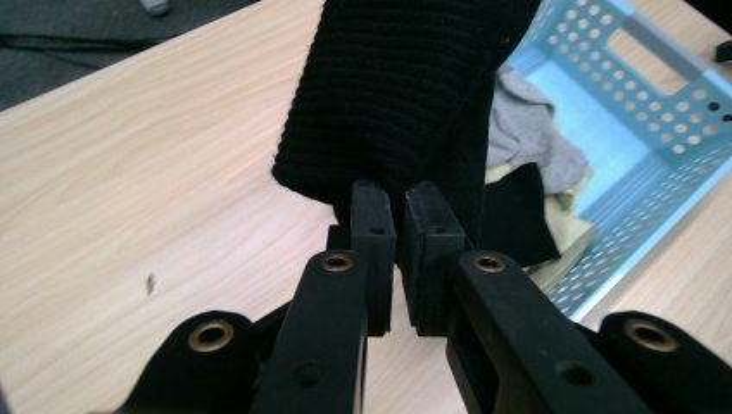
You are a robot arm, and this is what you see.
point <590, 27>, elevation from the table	2 inches.
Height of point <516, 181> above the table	1 inch.
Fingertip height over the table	8 inches.
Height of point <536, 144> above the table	1 inch.
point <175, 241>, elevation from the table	0 inches.
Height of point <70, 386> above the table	0 inches.
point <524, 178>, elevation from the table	1 inch.
